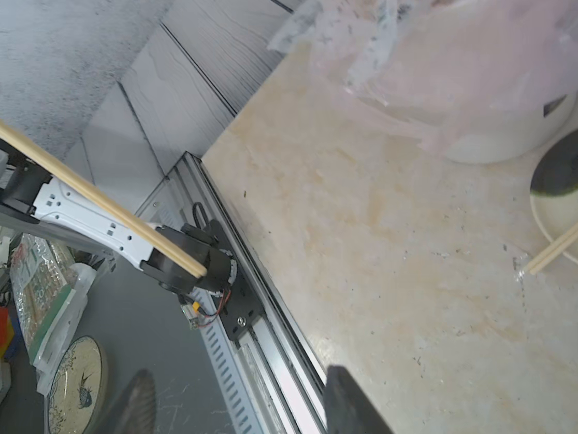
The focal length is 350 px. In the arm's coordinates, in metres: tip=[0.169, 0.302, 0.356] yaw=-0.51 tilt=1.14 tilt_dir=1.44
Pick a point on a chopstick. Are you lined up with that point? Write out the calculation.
Chopstick: at (574, 230)
Where the gripper would land if lowered straight down: (476, 394)
Gap right in the image ≈ 0.114 m
Gap up in the image ≈ 0.118 m
Image right, in the arm's axes = (cos(yaw), sin(yaw)) = (cos(-0.51), sin(-0.51)) = (0.873, -0.488)
Image up, in the arm's axes = (-sin(yaw), cos(yaw)) = (0.488, 0.873)
Move = gap right × image right + gap up × image up = 0.114 × (0.873, -0.488) + 0.118 × (0.488, 0.873) = (0.157, 0.047) m
Target = tip + move = (0.169, 0.302) + (0.157, 0.047) = (0.326, 0.349) m
Length of the move = √(0.157² + 0.047²) = 0.164 m
Lined up (within 0.02 m)? 0.164 ≥ 0.02, so no
